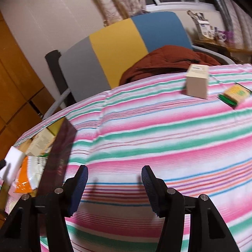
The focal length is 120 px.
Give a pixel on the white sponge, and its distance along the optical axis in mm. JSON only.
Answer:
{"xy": [13, 165], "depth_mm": 165}

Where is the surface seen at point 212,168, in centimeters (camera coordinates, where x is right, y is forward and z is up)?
(11.6, 11.9, -5.1)

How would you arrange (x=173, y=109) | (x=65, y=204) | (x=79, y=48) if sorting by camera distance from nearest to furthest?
(x=65, y=204) < (x=173, y=109) < (x=79, y=48)

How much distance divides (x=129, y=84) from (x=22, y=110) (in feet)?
3.748

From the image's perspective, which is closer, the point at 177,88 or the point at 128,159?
the point at 128,159

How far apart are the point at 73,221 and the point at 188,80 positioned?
0.337 metres

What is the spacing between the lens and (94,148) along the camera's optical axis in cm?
22.9

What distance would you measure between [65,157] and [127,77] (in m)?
0.367

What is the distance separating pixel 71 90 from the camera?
0.990 m

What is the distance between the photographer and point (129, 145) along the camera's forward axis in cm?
19.9

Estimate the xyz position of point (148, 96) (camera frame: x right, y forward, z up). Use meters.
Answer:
(0.060, 0.300, 0.077)

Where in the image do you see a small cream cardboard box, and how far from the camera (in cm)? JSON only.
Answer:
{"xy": [197, 81], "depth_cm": 20.9}

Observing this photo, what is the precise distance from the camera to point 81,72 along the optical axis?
0.896 meters

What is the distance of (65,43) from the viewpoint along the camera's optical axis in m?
0.916

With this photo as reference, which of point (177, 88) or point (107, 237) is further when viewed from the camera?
point (177, 88)

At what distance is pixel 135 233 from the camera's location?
0.094 m

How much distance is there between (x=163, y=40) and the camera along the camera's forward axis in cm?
69.3

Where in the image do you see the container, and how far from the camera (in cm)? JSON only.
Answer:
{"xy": [60, 153], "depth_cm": 20.9}

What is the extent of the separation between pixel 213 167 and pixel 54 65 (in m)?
1.342

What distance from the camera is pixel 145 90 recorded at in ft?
1.085
